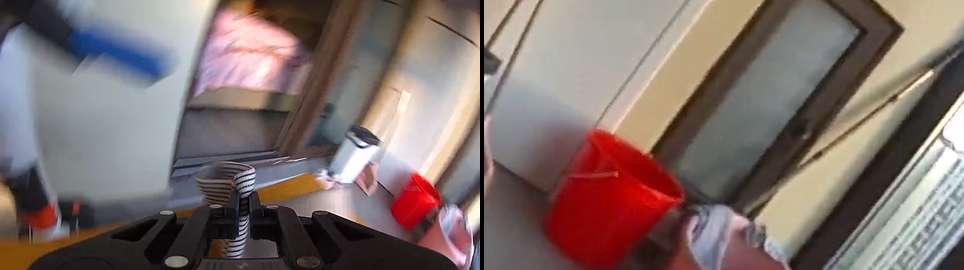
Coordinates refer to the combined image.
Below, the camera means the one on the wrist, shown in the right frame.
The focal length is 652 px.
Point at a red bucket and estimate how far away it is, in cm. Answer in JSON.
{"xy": [610, 203], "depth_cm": 177.8}
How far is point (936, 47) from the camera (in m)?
2.088
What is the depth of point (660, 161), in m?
2.129
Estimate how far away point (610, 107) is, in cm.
200.4
